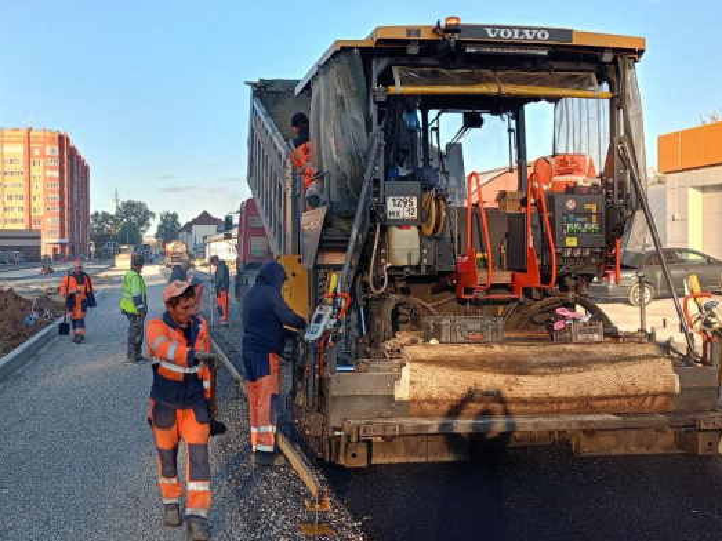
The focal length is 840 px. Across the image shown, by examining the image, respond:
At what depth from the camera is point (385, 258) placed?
662 cm

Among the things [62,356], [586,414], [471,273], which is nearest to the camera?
[586,414]

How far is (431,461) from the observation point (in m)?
6.16

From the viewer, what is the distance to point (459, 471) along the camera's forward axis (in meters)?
6.36

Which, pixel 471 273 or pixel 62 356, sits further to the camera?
pixel 62 356

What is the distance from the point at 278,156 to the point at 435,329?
5259 millimetres

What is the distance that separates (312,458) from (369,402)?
4.83 ft

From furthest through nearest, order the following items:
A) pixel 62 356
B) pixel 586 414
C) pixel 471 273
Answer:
pixel 62 356 > pixel 471 273 > pixel 586 414

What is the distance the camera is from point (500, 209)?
7.34m

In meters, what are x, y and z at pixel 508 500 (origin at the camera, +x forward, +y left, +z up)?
(5.62, -0.96, -1.50)

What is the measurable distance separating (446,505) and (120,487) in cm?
222

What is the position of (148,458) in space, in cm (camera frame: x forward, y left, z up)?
(653, 167, -148)

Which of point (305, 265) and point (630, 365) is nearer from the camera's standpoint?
point (630, 365)

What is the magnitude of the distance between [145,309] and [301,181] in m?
4.50

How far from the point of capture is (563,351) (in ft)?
19.8

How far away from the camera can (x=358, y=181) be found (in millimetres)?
6490

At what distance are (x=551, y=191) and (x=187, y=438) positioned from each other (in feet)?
12.4

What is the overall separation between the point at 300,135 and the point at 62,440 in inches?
158

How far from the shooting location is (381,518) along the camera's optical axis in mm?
5265

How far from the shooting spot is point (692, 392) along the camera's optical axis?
593 centimetres

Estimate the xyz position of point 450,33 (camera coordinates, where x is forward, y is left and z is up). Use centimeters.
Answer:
(622, -65, 174)

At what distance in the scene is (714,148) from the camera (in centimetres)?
2553

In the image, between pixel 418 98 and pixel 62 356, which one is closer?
pixel 418 98
